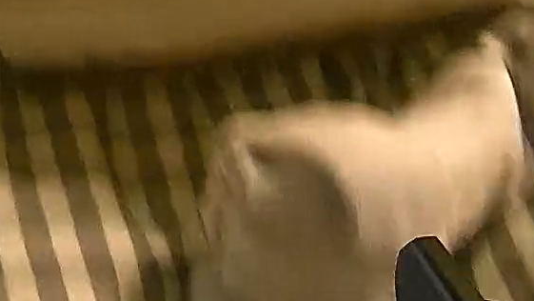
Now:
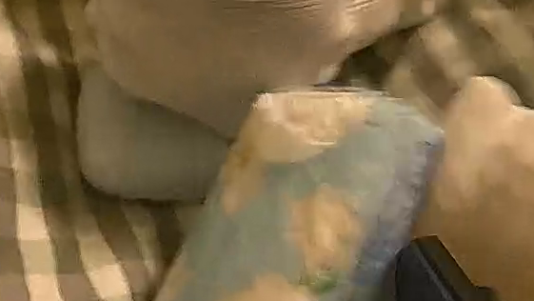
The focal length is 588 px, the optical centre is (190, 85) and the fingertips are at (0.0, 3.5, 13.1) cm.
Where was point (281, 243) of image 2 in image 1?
out of view
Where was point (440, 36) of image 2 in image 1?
[525, 232]
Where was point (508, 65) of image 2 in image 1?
out of view
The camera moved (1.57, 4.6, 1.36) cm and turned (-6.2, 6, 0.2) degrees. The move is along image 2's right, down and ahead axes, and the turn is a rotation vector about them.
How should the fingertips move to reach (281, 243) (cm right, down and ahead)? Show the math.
In image 1: out of view, so can't triangulate
Depth ≈ 11.4 cm
Right of the camera = (x − centre x) × depth ÷ focal length = (281 − 190) × 11.4 ÷ 588 = 1.8 cm
Down from the camera = (y − centre y) × depth ÷ focal length = (243 − 85) × 11.4 ÷ 588 = 3.1 cm
From the fingertips = (right, down, depth) − fingertips = (1.8, 3.1, 11.4) − (0.0, 3.5, 13.1) = (1.8, -0.4, -1.7) cm
Between the fingers? yes
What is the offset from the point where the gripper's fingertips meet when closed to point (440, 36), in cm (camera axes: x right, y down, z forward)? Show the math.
In image 1: (525, 232)
Lens distortion: too large to triangulate
Depth ≈ 18.0 cm
Right of the camera ≈ 8.2 cm
Down from the camera ≈ -1.6 cm
From the fingertips = (right, down, depth) − fingertips = (8.2, -1.6, 18.0) − (0.0, 3.5, 13.1) = (8.2, -5.1, 4.9) cm
Between the fingers? no
